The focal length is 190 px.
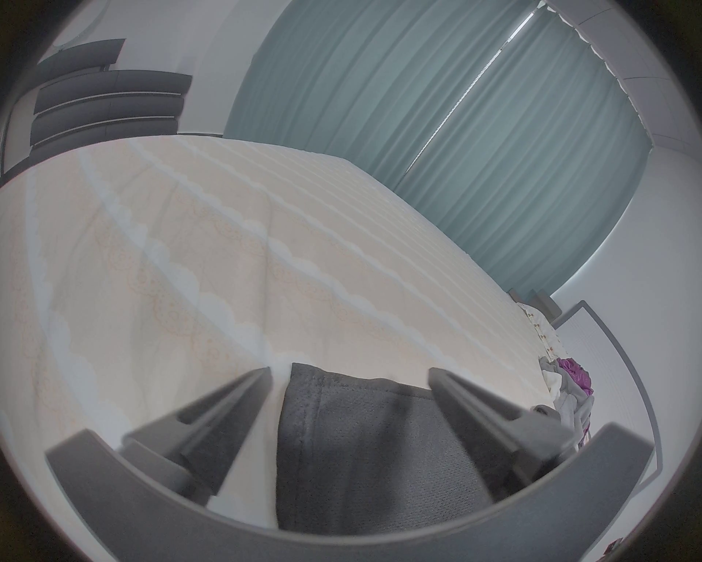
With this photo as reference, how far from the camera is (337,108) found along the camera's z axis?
3.409ft

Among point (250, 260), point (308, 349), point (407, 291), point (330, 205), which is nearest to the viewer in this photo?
point (308, 349)

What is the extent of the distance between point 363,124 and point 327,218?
1271mm

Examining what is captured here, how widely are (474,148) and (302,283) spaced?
144.7cm

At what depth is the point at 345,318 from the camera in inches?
5.49

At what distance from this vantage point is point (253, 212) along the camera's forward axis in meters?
0.169

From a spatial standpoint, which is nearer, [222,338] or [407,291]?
[222,338]

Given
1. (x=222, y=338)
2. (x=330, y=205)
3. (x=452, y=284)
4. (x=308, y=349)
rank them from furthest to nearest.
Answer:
(x=452, y=284) → (x=330, y=205) → (x=308, y=349) → (x=222, y=338)

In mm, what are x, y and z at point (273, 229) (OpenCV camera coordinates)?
(-72, -47, 167)

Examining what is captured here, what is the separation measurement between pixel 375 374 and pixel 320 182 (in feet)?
1.203

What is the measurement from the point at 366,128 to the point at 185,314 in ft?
4.760

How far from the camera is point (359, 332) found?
0.137 meters

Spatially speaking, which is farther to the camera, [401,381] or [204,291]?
[401,381]

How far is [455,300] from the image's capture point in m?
0.310

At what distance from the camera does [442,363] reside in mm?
164

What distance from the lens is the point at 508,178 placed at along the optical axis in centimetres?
95.7

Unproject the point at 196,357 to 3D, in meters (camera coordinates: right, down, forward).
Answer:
(-0.072, 0.036, 0.069)

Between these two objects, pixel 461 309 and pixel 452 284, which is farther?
pixel 452 284

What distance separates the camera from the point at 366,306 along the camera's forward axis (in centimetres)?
16.2

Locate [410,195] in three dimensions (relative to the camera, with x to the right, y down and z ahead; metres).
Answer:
(0.413, -0.582, 1.208)

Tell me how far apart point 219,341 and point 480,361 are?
280 millimetres

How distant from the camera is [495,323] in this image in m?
0.373

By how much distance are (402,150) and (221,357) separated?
4.614 feet
